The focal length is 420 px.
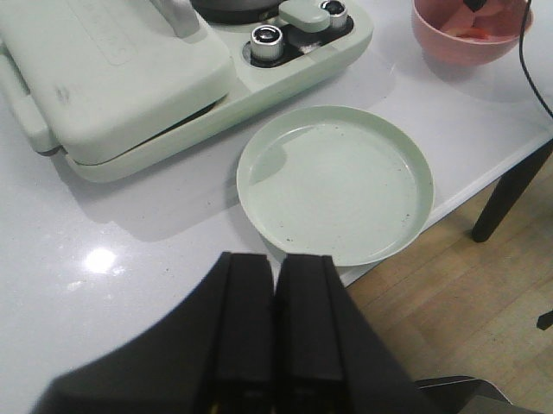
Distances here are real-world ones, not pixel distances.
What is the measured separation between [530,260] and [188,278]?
1.206m

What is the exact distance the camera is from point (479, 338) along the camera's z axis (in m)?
1.124

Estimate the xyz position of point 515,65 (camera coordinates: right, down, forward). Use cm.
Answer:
(29.0, -14.9, 52.0)

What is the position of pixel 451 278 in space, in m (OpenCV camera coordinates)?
(0.498, 0.259, 1.218)

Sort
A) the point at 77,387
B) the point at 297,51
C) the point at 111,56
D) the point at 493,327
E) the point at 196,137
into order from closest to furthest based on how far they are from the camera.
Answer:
1. the point at 77,387
2. the point at 111,56
3. the point at 196,137
4. the point at 297,51
5. the point at 493,327

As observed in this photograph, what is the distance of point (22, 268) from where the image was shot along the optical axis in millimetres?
370

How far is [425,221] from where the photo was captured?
37.5 cm

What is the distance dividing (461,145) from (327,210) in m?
0.170

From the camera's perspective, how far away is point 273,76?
420 millimetres

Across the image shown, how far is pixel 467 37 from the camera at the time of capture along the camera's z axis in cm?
53.2

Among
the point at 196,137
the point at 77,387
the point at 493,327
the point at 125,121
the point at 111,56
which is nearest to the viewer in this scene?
the point at 77,387

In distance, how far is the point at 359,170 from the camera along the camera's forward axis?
0.425 m

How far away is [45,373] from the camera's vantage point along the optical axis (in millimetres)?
324

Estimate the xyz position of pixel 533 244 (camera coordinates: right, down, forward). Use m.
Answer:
(0.766, 0.170, 1.277)

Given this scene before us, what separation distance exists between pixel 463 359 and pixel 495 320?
0.148 m

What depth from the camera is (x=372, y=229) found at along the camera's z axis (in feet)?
1.268

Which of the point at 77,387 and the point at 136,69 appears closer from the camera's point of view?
the point at 77,387

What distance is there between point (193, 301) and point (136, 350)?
0.019 metres

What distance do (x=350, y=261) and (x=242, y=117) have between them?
0.177 meters

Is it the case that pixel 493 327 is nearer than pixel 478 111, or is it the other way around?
pixel 478 111

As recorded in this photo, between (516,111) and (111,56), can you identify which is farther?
(516,111)

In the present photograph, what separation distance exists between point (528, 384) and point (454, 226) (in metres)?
0.455

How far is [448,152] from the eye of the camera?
0.445 m
